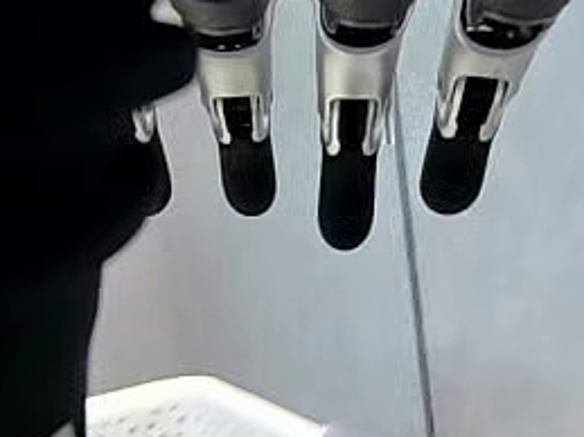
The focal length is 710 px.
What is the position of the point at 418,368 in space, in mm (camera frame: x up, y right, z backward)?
(-114, 96, -529)

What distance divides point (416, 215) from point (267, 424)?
21.8 cm

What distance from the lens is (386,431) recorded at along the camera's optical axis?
57.4cm

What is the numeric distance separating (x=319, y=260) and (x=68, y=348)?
1.882 feet

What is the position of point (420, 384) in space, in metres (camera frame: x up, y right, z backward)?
(-0.126, 0.098, -0.527)

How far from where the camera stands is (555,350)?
40.7 cm

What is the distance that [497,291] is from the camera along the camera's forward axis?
45.1cm

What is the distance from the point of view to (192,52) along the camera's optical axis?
0.228 feet

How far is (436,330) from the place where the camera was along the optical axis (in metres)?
0.508

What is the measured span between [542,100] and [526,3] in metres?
0.309

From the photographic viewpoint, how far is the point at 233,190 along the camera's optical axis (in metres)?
0.181

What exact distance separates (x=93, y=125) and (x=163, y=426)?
1.092 ft

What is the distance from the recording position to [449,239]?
1.602 feet

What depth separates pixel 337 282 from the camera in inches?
24.47

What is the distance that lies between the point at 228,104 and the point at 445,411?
0.397m

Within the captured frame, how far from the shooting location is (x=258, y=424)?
1.196 ft

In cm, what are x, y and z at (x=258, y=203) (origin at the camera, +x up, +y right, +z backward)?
(0.3, -0.9, -18.4)
